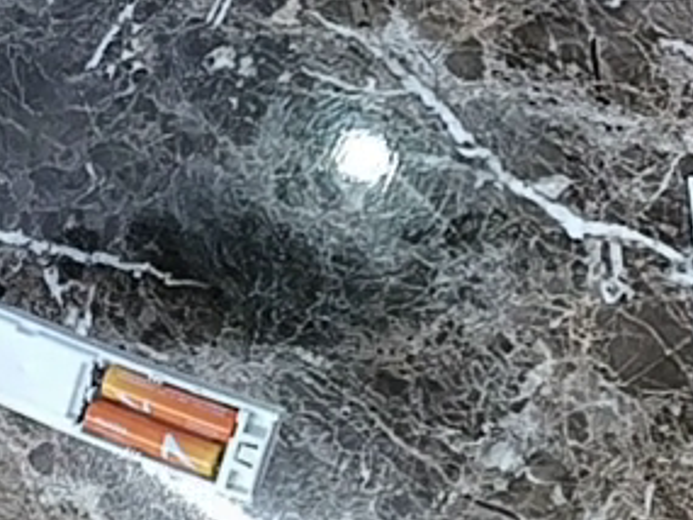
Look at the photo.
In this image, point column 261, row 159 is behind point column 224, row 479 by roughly 9cm.
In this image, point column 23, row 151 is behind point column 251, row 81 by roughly 5cm.
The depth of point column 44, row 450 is 36cm.
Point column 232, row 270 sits 34cm from the camera.
